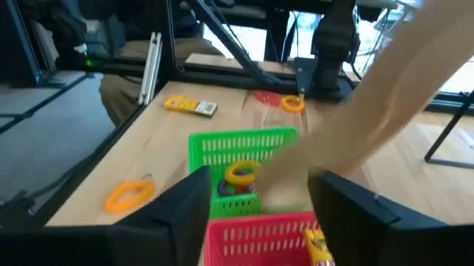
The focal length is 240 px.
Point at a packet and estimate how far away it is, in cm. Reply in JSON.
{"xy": [191, 106], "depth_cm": 46.0}
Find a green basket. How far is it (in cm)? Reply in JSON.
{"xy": [241, 144], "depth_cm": 34.3}
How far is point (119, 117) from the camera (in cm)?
106.8
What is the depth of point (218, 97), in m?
0.51
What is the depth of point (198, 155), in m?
0.33
